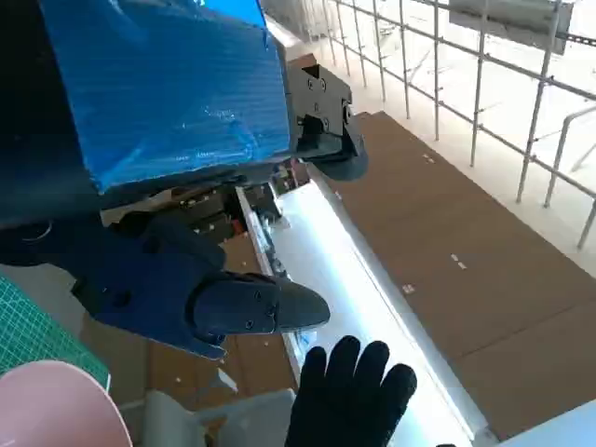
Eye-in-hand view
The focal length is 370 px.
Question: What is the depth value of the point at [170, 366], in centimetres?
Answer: Depth: 202.1 centimetres.

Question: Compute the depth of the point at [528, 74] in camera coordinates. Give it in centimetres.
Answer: About 238.1 centimetres from the camera.

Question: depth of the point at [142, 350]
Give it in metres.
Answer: Around 2.107 metres.

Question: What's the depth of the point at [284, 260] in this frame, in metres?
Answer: That's 2.973 metres.

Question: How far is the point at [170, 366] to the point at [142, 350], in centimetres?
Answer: Roughly 22.3 centimetres in a straight line.

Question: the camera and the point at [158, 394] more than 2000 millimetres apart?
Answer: Nope.

